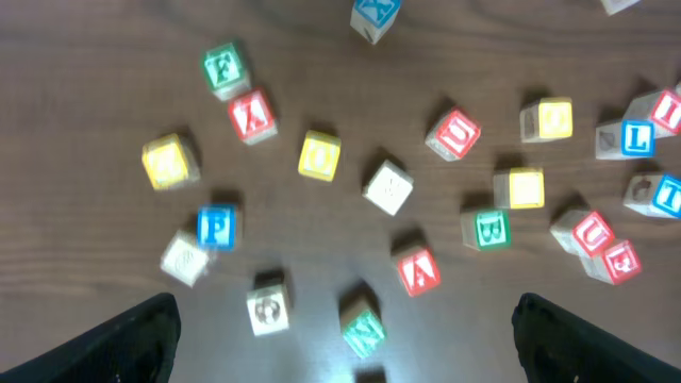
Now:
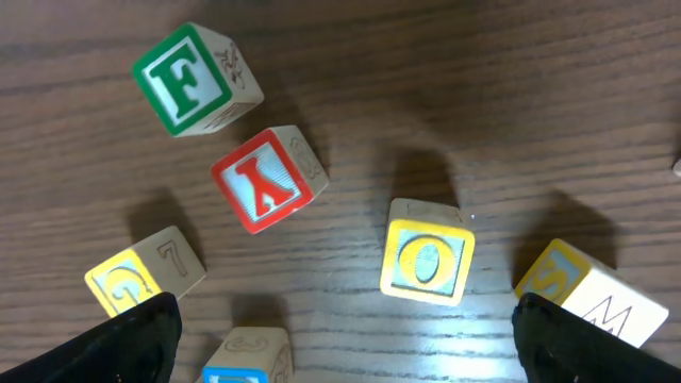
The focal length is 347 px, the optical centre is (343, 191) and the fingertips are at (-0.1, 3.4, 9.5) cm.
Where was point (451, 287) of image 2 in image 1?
[329, 172]
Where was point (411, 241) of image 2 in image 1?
[313, 150]
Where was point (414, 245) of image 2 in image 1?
[314, 151]
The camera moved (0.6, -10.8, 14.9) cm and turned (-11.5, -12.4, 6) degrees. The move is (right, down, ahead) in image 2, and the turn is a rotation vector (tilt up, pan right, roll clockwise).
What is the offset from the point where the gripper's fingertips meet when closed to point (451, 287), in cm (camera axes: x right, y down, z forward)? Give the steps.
Same point in image 1: (329, 172)
Lens distortion: small
Without the rotation = (329, 172) rotated by (11.5, 12.4, -6) degrees = (400, 97)
Disparity in y = 97 - 287 = -190 px
Pixels from centre = 97 - 191 = -94 px
Depth = (focal length · move down - pixels from centre · move ahead) / disparity = (347 · (-10.8) - (-94) · 14.9) / (-190) = (-3747.6 - (-1400.6)) / (-190) = -2347 / (-190) = 12.4 cm
Right of the camera = (x - centre x) · depth / focal length = (451 - 343) · 12.4 / 347 = 3.9 cm
Down from the camera = (y - centre y) · depth / focal length = (287 - 191) · 12.4 / 347 = 3.4 cm
From the fingertips = (right, down, depth) - fingertips = (3.9, 3.4, 12.4) - (-0.1, 3.4, 9.5) = (4.0, 0.0, 2.9) cm
Between the fingers? no
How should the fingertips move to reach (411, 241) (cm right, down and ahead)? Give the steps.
Same point in image 1: (313, 150)
Lens distortion: small
Without the rotation = (313, 150) rotated by (11.5, 12.4, -6) degrees = (381, 76)
Disparity in y = 76 - 241 = -165 px
Pixels from centre = 76 - 191 = -115 px
Depth = (focal length · move down - pixels from centre · move ahead) / disparity = (347 · (-10.8) - (-115) · 14.9) / (-165) = (-3747.6 - (-1713.5)) / (-165) = -2034.1 / (-165) = 12.3 cm
Right of the camera = (x - centre x) · depth / focal length = (411 - 343) · 12.3 / 347 = 2.4 cm
Down from the camera = (y - centre y) · depth / focal length = (241 - 191) · 12.3 / 347 = 1.8 cm
From the fingertips = (right, down, depth) - fingertips = (2.4, 1.8, 12.3) - (-0.1, 3.4, 9.5) = (2.5, -1.6, 2.8) cm
Between the fingers? no
